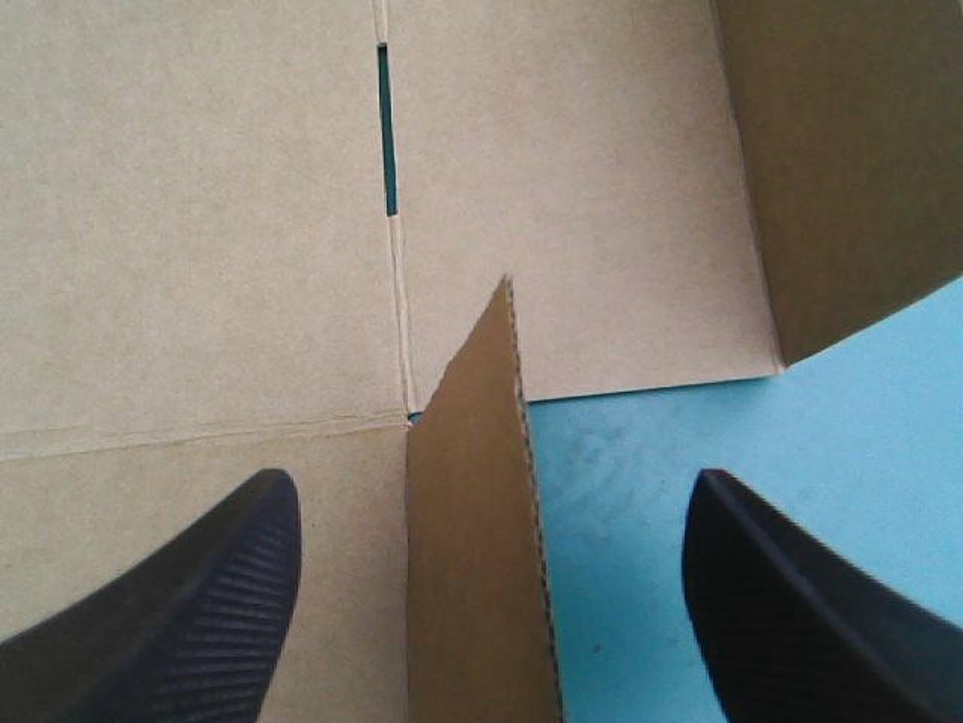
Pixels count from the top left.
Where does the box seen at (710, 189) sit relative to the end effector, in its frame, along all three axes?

Right 68 mm, then up 32 mm, then forward 124 mm

